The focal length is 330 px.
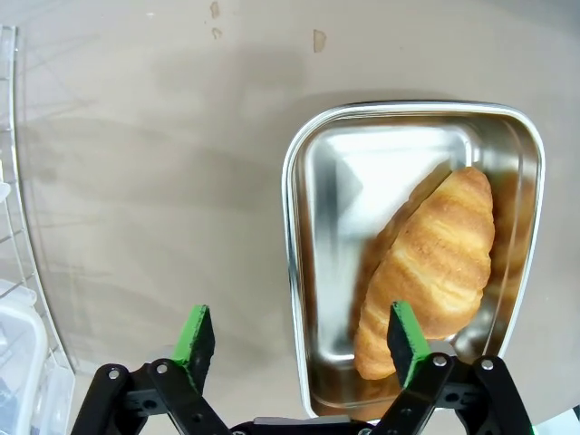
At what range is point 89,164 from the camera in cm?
17.7

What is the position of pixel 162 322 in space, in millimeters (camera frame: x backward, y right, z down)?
(-214, -91, 73)

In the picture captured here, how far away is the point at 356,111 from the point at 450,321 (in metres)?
0.119

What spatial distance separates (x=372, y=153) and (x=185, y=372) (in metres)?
0.141

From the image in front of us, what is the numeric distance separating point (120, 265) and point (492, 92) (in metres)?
0.262

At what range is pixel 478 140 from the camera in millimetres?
168

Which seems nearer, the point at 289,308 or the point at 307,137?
the point at 307,137

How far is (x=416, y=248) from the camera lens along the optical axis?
0.526 ft

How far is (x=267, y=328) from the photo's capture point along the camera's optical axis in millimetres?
214

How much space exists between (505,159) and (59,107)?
27.1 cm

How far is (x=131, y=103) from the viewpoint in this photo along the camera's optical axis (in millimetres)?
166

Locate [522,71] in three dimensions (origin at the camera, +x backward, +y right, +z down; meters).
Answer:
(-0.155, 0.146, -0.093)

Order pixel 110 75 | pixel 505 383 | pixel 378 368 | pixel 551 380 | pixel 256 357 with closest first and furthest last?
pixel 505 383, pixel 110 75, pixel 378 368, pixel 256 357, pixel 551 380

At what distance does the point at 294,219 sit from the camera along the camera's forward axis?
0.591 feet

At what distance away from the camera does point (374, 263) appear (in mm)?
196

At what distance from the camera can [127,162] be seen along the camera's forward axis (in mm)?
177

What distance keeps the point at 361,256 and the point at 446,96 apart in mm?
108

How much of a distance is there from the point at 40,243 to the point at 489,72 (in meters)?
0.326

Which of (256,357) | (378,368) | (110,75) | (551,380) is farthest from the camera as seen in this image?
(551,380)

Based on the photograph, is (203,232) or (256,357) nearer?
(203,232)

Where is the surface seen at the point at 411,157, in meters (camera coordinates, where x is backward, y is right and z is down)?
(-0.174, 0.068, -0.035)

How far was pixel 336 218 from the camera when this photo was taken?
0.610 feet

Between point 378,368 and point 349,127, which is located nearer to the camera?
point 349,127
